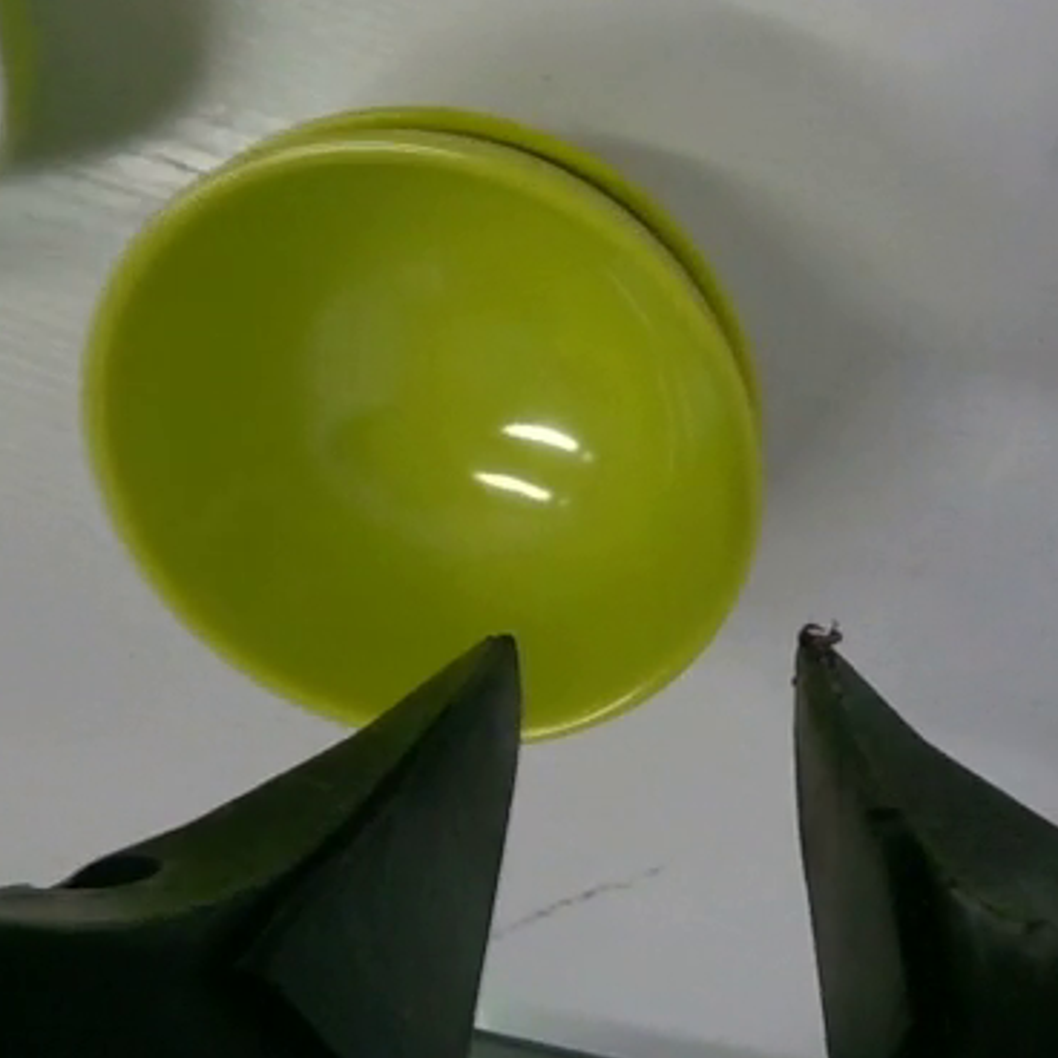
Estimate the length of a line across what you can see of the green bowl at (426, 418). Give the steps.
Real size ≈ 11.1 cm
Opposite edges: (85, 392), (761, 444)
Size in pixels = √((761 − 85)² + (444 − 392)²) = 678 px
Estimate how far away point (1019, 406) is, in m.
0.248
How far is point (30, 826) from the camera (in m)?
0.313
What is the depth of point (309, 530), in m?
0.223
